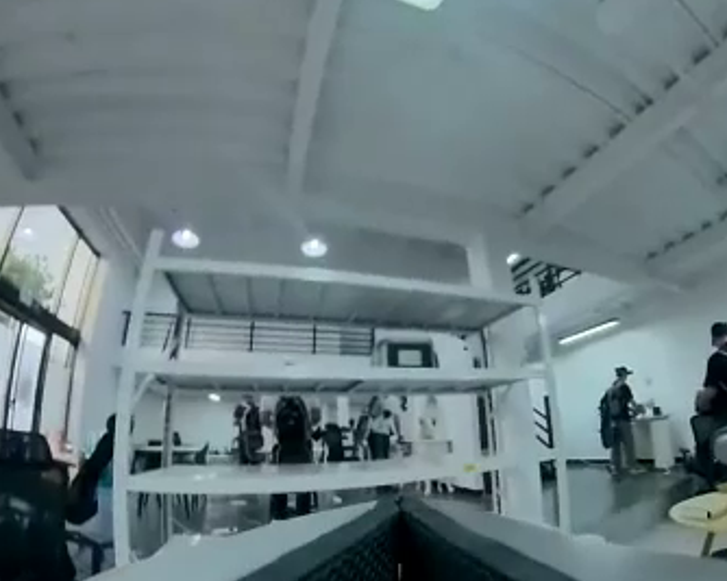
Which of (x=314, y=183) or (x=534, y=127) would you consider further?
(x=314, y=183)

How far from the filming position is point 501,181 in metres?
2.285

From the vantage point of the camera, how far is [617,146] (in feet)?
5.700

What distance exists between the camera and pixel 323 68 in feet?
4.596

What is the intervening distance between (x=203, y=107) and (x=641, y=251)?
418.2 cm

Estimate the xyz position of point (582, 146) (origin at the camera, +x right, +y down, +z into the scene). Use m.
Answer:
(1.428, -1.006, 1.889)

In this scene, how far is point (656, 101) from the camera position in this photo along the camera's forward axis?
1427 mm

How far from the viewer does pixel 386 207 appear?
7.582 feet

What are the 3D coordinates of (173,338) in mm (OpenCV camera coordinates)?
(-1024, 234, 1636)

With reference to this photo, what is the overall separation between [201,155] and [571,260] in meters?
3.065

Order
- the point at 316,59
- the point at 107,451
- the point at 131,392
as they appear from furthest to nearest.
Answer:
the point at 107,451, the point at 316,59, the point at 131,392

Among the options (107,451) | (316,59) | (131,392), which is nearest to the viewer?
(131,392)

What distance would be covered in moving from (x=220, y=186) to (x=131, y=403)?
5.009 feet

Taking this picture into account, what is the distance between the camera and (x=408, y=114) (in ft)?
5.933

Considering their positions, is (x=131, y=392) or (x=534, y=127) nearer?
(x=131, y=392)

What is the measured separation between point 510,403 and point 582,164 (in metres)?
1.750

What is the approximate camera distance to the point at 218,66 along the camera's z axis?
1.492m

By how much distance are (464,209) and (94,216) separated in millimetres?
6259

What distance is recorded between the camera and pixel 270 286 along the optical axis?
1508 millimetres

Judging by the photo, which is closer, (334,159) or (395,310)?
(395,310)

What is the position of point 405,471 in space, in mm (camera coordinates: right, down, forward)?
(161, 707, 1161)

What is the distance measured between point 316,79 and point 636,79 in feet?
5.631

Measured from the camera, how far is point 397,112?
179.8 cm
